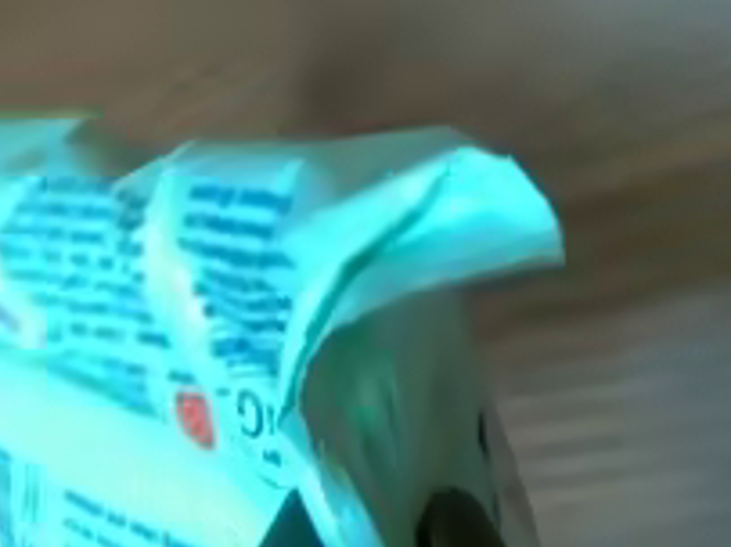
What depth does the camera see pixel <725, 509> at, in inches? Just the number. 8.8
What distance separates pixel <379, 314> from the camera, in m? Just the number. 0.097
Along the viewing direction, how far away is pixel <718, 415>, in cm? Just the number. 22.1
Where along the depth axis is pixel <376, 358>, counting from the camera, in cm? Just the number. 9.4
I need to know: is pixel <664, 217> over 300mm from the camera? No.
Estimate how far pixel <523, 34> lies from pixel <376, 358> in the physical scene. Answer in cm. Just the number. 13.8
